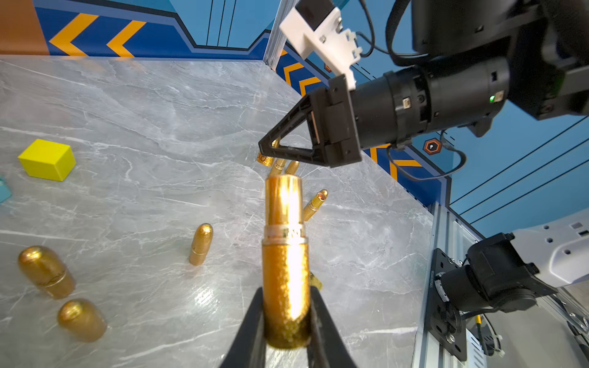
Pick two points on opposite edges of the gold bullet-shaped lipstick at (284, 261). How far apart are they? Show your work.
Physical size ≈ 1.7 cm
Edge pixels: (262, 262), (308, 260)
Size in pixels = sqrt((308 - 262)^2 + (262 - 260)^2) = 46 px
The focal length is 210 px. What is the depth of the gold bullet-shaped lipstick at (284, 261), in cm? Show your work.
Depth = focal length * physical size / size in pixels = 210 * 1.7 / 46 = 7.8 cm
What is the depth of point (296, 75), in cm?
75.3
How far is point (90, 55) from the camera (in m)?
0.409
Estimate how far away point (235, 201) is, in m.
0.324
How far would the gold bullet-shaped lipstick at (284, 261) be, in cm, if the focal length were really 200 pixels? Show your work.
Depth = focal length * physical size / size in pixels = 200 * 1.7 / 46 = 7.4 cm
